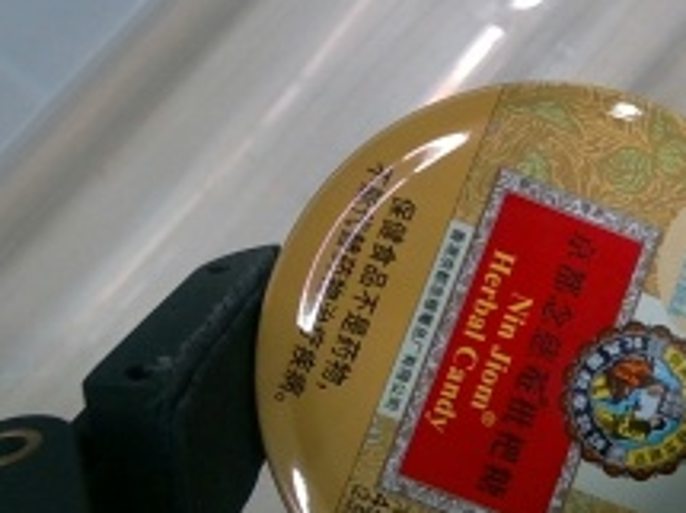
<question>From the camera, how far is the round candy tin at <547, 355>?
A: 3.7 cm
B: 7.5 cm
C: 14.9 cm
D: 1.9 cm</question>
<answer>B: 7.5 cm</answer>
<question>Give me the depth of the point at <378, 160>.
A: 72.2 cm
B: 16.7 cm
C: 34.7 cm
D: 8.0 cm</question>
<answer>D: 8.0 cm</answer>
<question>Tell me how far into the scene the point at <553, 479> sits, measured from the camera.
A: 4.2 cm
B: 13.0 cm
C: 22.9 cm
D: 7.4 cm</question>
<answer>D: 7.4 cm</answer>
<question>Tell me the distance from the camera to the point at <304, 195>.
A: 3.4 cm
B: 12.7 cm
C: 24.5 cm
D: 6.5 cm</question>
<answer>C: 24.5 cm</answer>
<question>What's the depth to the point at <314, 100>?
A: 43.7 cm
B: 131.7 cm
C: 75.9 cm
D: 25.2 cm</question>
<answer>D: 25.2 cm</answer>
